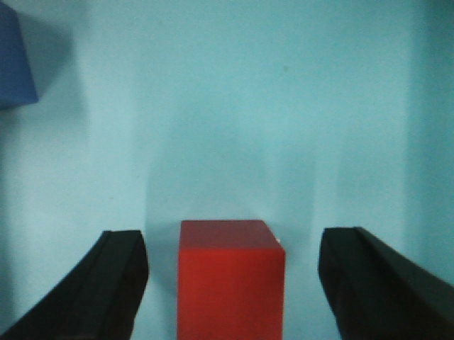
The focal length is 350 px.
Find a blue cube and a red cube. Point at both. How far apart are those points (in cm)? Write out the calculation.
Blue cube: pixel (18, 91), depth ≈ 12.9 cm
Red cube: pixel (230, 260), depth ≈ 11.9 cm
Offset across the image ≈ 9.7 cm
Depth offset = 12.9 - 11.9 = 1.0 cm
Straight-line distance = sqrt(offset across the image^2 + depth offset^2) = sqrt(9.7^2 + 1.0^2) = 9.8 cm
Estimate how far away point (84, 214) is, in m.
0.15
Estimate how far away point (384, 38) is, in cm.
16.3
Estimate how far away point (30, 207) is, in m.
0.15
